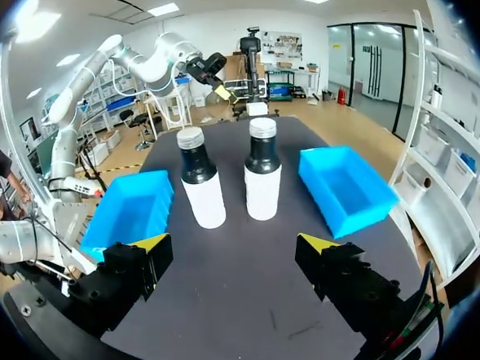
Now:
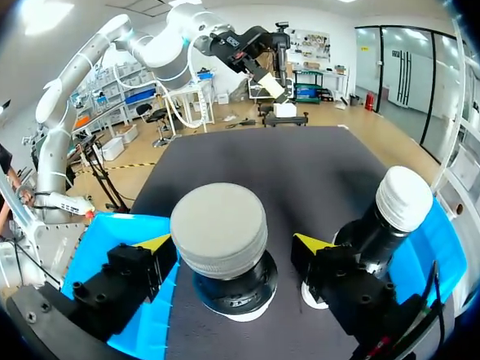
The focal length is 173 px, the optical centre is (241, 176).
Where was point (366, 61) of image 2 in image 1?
[338, 58]
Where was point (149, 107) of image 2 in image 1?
[131, 113]
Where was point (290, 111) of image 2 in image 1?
[262, 109]
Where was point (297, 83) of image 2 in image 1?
[269, 83]
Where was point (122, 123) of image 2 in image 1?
[105, 129]
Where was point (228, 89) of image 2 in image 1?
[204, 92]
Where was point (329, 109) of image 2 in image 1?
[302, 105]
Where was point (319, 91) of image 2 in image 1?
[291, 89]
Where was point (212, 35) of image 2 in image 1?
[187, 61]
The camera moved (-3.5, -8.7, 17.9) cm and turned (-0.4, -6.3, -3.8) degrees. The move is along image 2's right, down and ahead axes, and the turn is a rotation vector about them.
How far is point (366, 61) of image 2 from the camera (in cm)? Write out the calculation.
Same point in image 1: (338, 58)
Lens distortion: too large to triangulate
Depth ≈ 294.6 cm
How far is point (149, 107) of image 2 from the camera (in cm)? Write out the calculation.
Same point in image 1: (131, 113)
Lens distortion: too large to triangulate
Depth ≈ 224.4 cm
